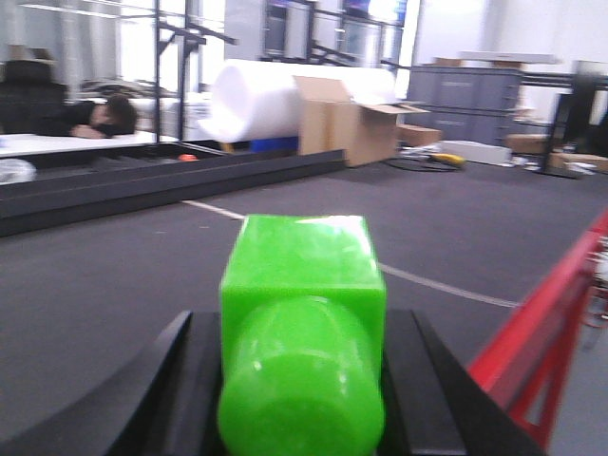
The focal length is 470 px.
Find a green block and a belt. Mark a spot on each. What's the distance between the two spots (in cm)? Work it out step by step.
Green block: pixel (301, 285), depth ≈ 9.4 cm
Belt: pixel (114, 275), depth ≈ 82.5 cm
Offset in the image plane ≈ 33.1 cm
Depth offset = 82.5 - 9.4 = 73.1 cm
Total distance = √(offset in the image plane² + depth offset²) = √(33.1² + 73.1²) = 80.2 cm
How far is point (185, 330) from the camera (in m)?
0.11
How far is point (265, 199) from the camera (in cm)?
141.5
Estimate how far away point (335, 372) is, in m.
0.08
